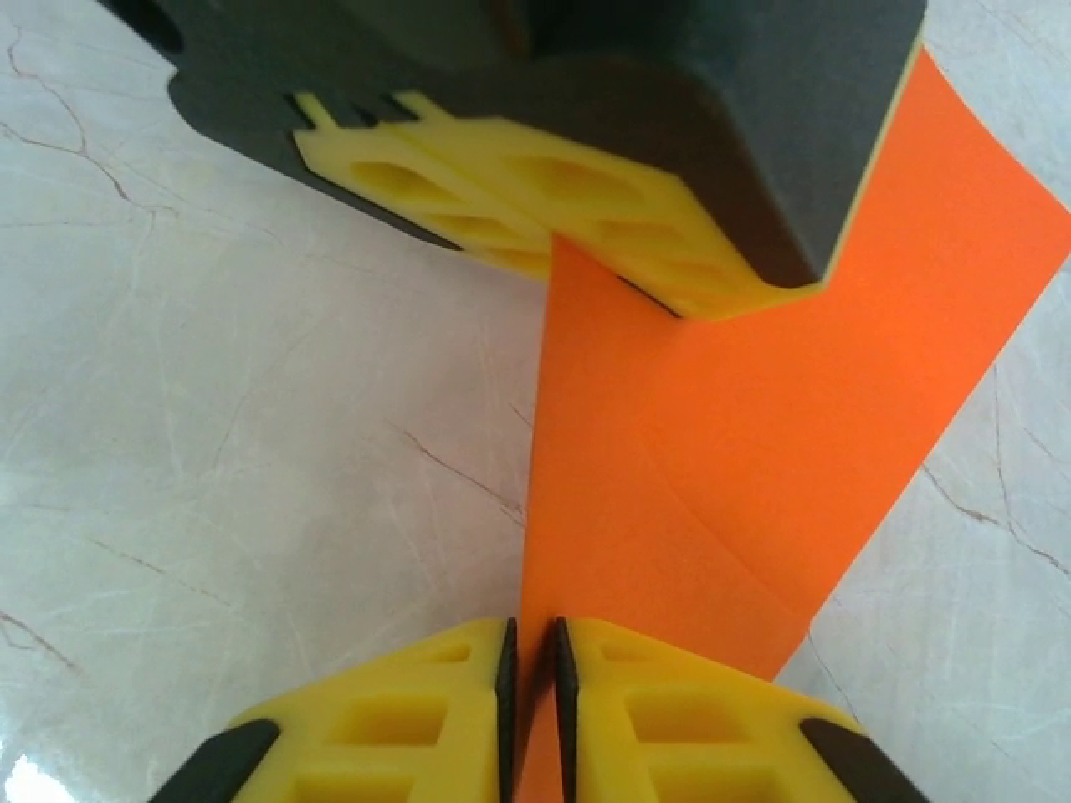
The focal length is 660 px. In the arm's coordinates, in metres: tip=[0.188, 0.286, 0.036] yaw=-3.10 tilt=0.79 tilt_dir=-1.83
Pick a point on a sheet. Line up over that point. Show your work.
Sheet: pixel (753, 454)
Spot straight below the gripper: (530, 650)
Offset right in the image ≈ 0.050 m
Offset up in the image ≈ 0.035 m
Image right, in the arm's axes = (cos(yaw), sin(yaw)) = (cos(-3.10), sin(-3.10)) = (-0.999, -0.042)
Image up, in the arm's axes = (-sin(yaw), cos(yaw)) = (0.042, -0.999)
Move = offset right × image right + offset up × image up = 0.050 × (-0.999, -0.042) + 0.035 × (0.042, -0.999) = (-0.048, -0.037) m
New position = tip + move = (0.188, 0.286) + (-0.048, -0.037) = (0.140, 0.249) m
Distance to move = √((-0.048)² + (-0.037)²) = 0.061 m
Lined up before the move (within 0.02 m)? 0.061 ≥ 0.02, so no
